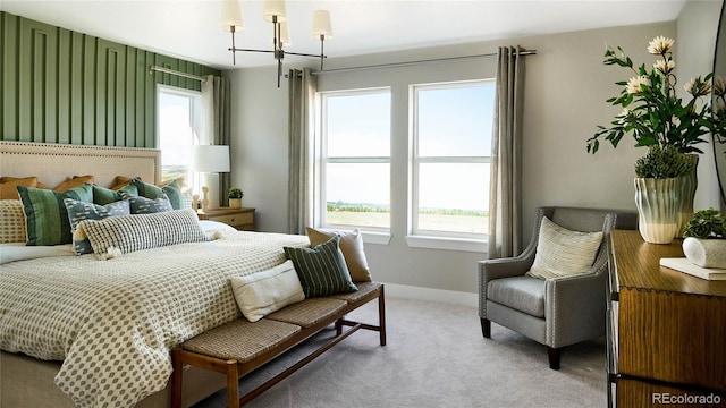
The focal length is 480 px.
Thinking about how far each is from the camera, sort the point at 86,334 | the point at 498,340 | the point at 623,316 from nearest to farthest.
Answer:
1. the point at 623,316
2. the point at 86,334
3. the point at 498,340

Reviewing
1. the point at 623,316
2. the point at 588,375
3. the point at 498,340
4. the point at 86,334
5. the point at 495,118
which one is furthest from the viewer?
the point at 495,118

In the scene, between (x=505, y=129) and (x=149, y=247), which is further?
(x=505, y=129)

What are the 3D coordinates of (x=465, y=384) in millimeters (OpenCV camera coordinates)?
(609, 1074, 2834)

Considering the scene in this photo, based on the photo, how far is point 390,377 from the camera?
292 centimetres

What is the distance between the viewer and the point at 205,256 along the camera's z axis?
2842 mm

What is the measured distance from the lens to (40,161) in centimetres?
374

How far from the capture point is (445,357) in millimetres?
3250

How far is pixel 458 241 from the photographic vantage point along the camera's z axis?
180 inches

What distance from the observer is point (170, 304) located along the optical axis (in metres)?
2.27

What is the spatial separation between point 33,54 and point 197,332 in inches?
114

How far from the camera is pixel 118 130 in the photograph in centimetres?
447

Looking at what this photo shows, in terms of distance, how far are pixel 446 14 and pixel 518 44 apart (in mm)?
962

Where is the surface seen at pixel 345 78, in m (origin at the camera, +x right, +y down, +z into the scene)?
(-0.18, -1.31, 5.01)

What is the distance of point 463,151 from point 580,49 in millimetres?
1323

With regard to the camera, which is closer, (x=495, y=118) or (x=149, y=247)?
(x=149, y=247)

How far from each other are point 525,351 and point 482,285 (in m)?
0.56

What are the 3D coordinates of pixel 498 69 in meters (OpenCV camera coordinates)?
(1.19, -1.18, 4.18)

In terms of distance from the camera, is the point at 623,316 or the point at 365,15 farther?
the point at 365,15

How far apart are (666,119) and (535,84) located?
108 inches

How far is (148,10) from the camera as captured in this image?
358 centimetres

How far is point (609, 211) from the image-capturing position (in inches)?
143

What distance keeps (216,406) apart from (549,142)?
3.32 metres
